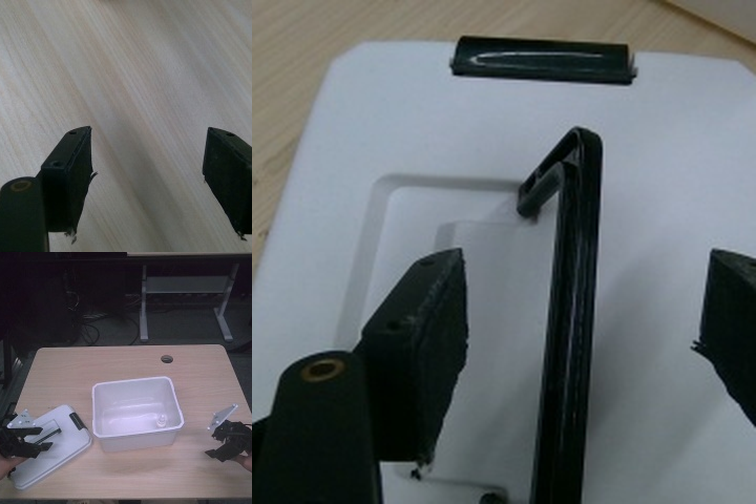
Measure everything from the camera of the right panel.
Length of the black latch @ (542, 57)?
About 6.9 cm
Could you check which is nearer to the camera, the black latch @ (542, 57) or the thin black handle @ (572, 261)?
The thin black handle
